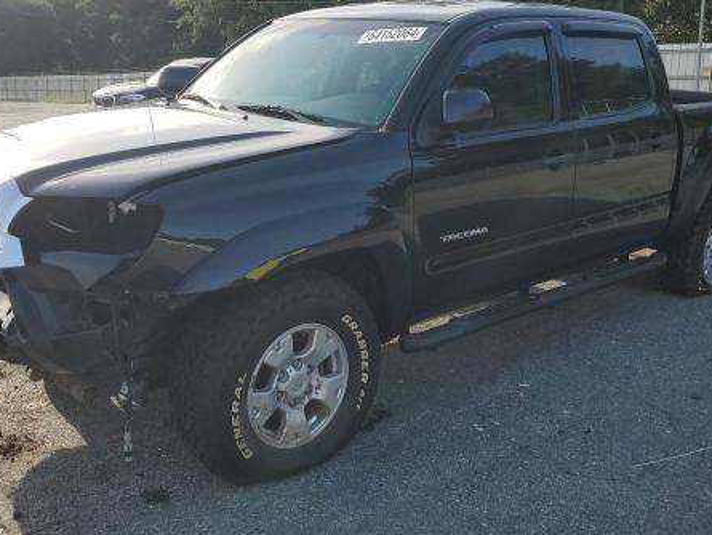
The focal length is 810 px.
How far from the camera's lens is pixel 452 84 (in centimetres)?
380

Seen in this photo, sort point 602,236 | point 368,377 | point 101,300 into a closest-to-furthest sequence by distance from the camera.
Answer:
point 101,300
point 368,377
point 602,236

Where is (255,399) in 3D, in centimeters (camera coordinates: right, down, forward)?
(-40, 52, 325)

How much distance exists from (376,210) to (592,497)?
146cm

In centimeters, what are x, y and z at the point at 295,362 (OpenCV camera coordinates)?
(-25, 39, 335)

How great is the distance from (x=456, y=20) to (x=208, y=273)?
1.88 m

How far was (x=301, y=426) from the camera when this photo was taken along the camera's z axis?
3409 mm

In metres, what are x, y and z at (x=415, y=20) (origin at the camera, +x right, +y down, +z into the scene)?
(0.30, -1.25, 4.04)

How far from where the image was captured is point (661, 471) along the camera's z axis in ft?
11.4

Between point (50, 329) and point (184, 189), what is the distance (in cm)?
69

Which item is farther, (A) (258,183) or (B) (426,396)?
(B) (426,396)

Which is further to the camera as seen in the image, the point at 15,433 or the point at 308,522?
the point at 15,433

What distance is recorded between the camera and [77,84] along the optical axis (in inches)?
2141

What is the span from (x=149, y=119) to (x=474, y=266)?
1.76 metres

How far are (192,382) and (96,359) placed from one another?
1.17 feet

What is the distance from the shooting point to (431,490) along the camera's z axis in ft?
10.9

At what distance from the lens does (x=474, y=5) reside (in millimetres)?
4245

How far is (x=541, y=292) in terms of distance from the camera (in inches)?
184

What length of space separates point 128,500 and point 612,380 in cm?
261

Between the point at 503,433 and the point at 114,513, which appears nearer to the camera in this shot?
the point at 114,513

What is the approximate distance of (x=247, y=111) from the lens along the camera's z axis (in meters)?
4.00

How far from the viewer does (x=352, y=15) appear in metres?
4.35

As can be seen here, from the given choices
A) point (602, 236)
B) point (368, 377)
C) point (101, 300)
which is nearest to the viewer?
point (101, 300)
